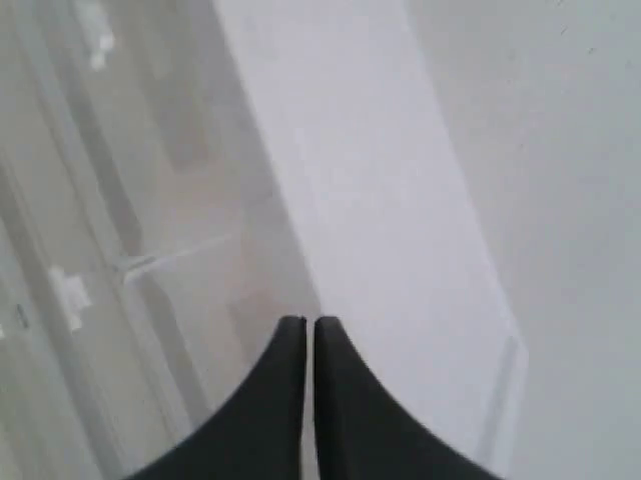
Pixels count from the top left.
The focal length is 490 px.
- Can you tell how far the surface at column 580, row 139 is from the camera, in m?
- Maybe 0.472 m.
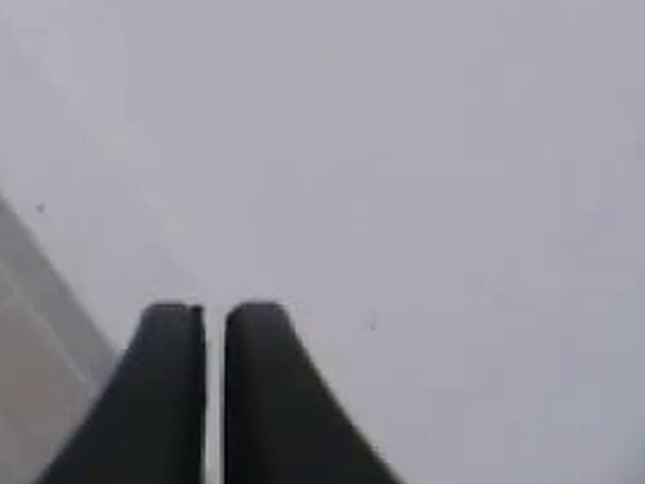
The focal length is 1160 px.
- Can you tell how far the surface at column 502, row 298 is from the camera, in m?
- Maybe 0.236 m.
